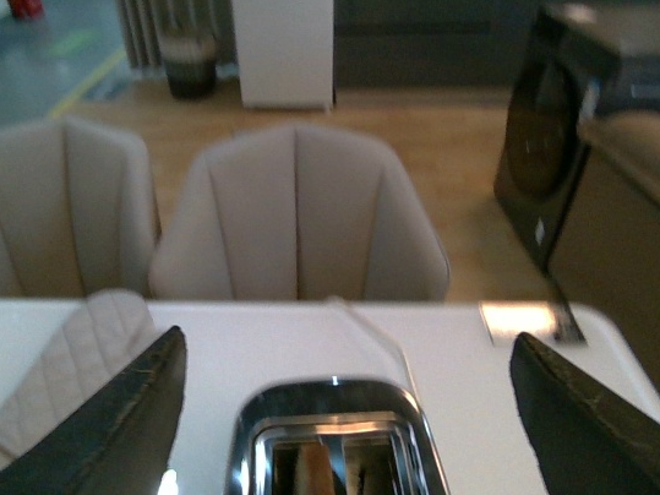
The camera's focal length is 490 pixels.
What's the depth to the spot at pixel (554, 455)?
It's 0.089 m away.

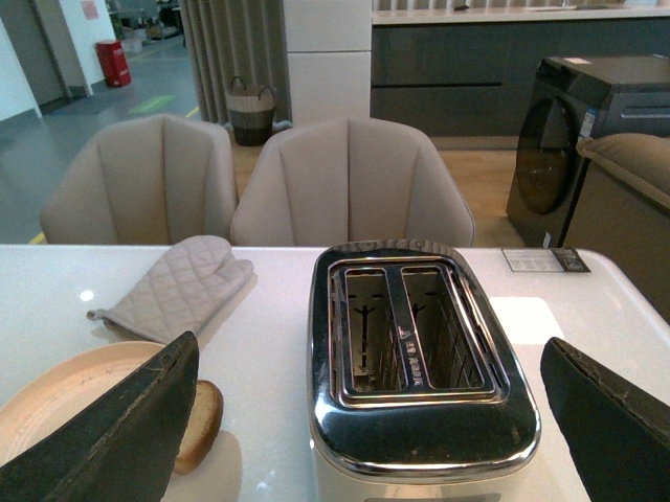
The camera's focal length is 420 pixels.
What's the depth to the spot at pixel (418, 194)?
It's 0.898 m away.

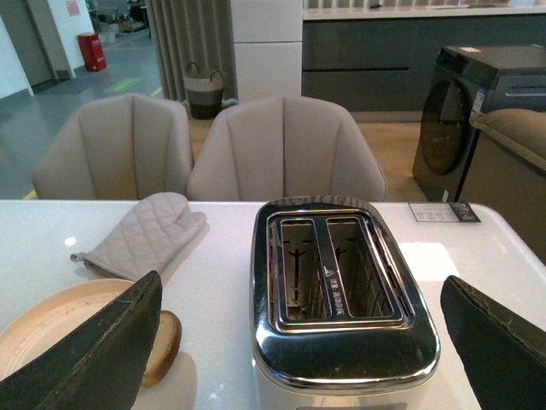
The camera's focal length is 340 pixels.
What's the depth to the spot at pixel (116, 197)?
It's 1.041 m away.

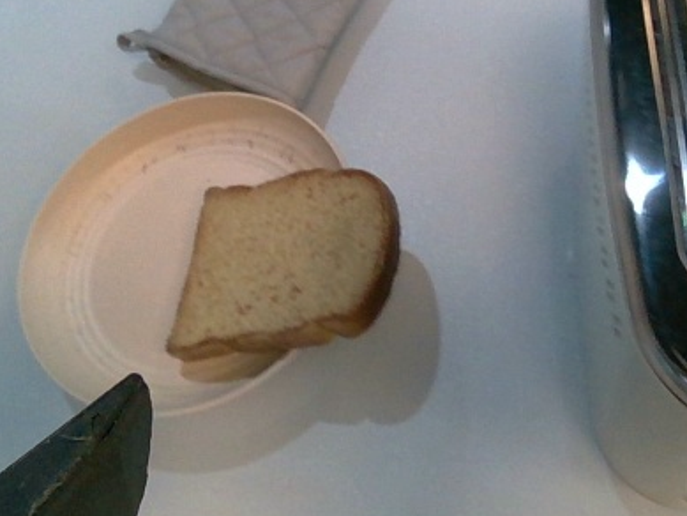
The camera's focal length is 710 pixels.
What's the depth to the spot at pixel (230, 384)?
It's 0.418 m away.

